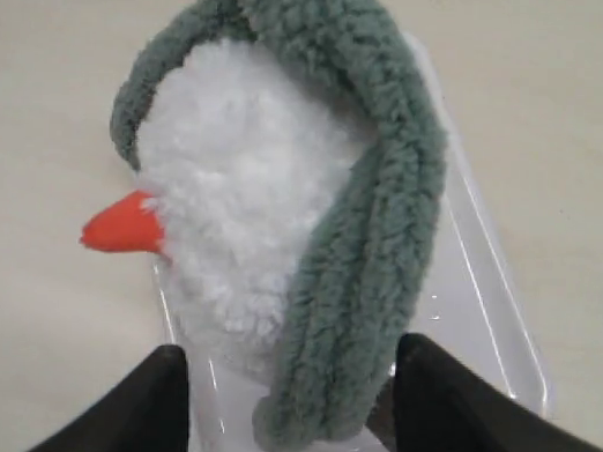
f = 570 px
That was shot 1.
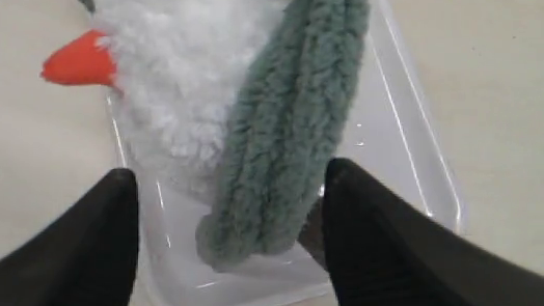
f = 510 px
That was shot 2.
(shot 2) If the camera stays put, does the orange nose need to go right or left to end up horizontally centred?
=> right
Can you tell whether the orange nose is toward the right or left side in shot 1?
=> left
